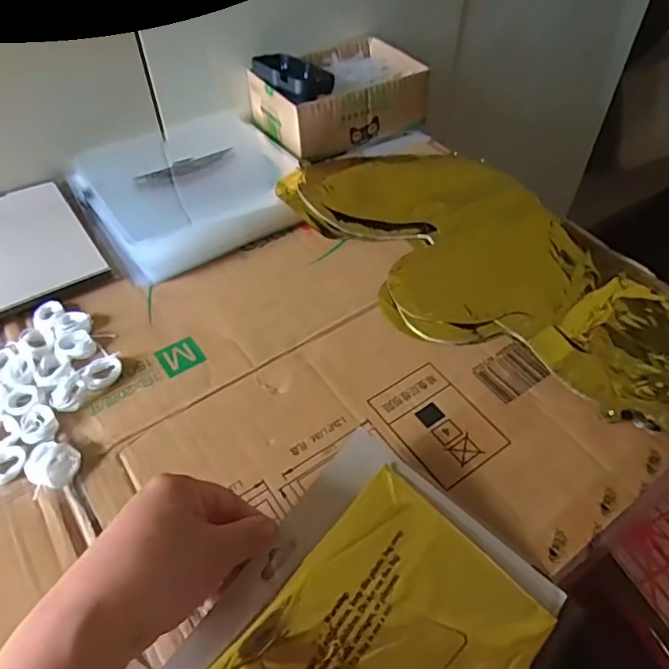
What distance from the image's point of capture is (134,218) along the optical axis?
1.827ft

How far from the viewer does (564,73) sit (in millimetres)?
1561

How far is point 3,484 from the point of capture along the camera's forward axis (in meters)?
0.386

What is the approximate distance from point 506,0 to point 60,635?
181.0cm

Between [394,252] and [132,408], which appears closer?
[132,408]

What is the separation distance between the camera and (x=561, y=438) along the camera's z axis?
406 mm

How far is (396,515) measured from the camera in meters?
0.341

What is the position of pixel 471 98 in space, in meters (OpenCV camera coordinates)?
(0.233, -0.401, 0.935)

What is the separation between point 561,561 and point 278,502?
18.8cm

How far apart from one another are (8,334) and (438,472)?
1.245 feet

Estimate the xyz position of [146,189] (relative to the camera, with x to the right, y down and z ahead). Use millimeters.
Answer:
(-203, -156, 594)

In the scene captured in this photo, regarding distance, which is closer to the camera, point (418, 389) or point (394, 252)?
point (418, 389)

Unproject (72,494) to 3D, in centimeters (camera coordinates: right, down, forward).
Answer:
(-18.1, 11.1, 38.1)

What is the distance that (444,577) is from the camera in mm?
327

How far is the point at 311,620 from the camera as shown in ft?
1.001

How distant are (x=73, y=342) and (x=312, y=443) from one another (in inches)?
8.74

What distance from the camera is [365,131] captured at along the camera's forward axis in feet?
2.159

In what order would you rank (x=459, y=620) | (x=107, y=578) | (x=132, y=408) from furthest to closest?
1. (x=132, y=408)
2. (x=459, y=620)
3. (x=107, y=578)

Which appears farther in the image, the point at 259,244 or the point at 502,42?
the point at 502,42

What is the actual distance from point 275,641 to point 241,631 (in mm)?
19

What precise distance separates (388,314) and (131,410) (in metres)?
0.225

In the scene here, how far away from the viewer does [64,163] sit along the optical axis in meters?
0.631

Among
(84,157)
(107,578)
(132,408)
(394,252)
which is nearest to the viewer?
(107,578)
